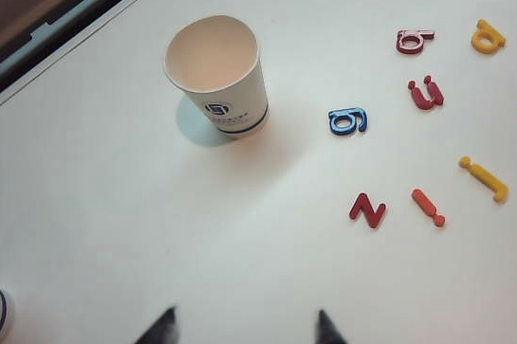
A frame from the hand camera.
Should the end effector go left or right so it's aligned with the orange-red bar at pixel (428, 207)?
Right

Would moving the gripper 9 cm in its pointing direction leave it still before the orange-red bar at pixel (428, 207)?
Yes

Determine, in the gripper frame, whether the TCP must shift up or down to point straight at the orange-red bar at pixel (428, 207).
Down

